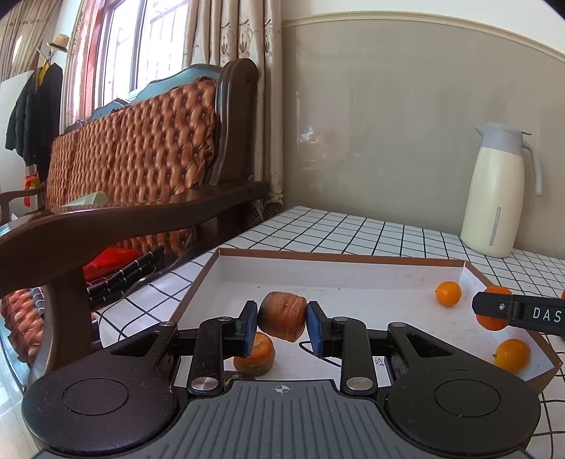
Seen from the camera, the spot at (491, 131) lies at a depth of 0.363 m.
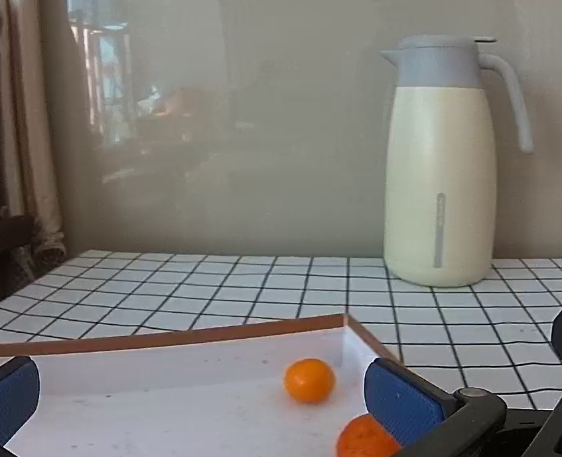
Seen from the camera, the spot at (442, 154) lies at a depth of 0.501 m.
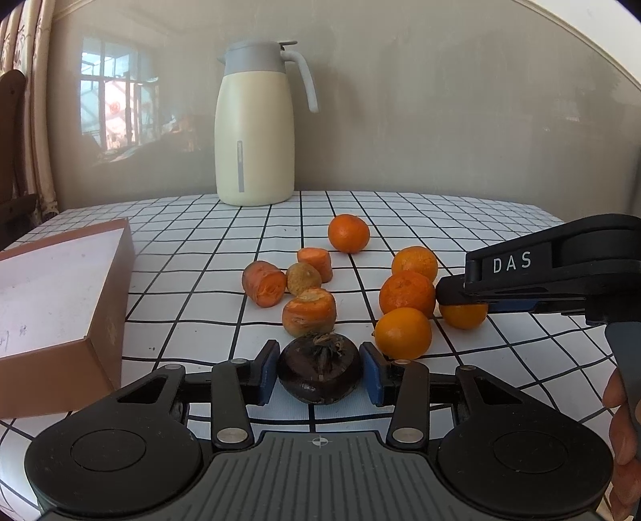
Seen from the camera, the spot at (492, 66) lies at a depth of 0.459 m.
